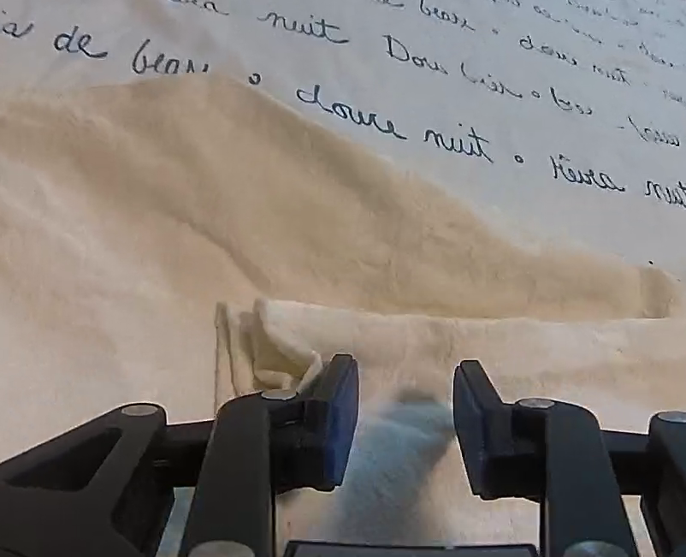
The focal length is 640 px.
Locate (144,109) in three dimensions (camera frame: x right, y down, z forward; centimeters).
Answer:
(-6.1, -5.0, 18.2)

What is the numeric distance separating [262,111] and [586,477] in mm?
151

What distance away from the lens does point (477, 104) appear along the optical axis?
308 millimetres

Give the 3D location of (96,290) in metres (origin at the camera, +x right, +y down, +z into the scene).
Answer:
(-0.066, 0.004, 0.160)

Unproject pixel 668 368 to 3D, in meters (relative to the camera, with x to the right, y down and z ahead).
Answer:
(0.104, 0.031, 0.185)

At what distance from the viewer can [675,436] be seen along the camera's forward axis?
3.37 inches

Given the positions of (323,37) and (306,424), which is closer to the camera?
(306,424)

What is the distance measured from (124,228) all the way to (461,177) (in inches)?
5.62

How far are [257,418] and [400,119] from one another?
20.3 cm

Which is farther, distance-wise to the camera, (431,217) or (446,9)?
(446,9)

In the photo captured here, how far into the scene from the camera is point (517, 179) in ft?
0.90

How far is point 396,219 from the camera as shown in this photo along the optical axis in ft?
0.63

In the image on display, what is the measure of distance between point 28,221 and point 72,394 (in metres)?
0.05

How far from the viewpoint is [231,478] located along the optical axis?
3.17 inches

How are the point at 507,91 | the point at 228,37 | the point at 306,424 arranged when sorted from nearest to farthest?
the point at 306,424 → the point at 228,37 → the point at 507,91

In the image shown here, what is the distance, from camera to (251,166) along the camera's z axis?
18.5 cm

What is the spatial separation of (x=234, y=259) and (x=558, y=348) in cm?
9.7

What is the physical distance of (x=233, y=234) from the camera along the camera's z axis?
7.06 inches

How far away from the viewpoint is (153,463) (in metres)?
0.09

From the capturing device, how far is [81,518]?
0.07 m

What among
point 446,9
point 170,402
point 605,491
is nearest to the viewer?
point 605,491

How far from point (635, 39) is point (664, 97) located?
10.3 cm

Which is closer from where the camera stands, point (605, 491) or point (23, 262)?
point (605, 491)
